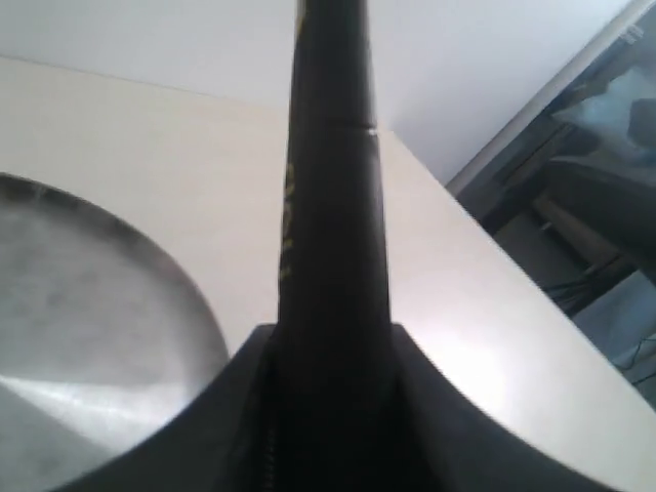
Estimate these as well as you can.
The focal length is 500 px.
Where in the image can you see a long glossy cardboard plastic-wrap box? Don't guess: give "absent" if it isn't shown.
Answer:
absent
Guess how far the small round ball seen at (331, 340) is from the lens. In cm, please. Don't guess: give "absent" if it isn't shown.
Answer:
absent
